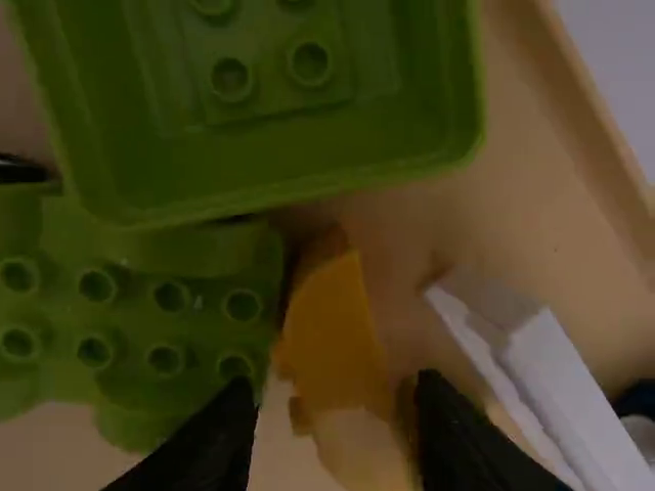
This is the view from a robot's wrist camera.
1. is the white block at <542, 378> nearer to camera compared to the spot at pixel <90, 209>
nope
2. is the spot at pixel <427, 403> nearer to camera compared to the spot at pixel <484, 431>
nope
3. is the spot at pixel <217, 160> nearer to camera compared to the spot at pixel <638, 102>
yep
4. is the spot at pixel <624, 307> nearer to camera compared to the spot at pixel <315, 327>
nope
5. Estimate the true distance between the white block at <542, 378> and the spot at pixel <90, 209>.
Around 9.4 centimeters, point to point.
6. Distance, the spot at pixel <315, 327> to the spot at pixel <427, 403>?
It's about 3.0 centimeters.
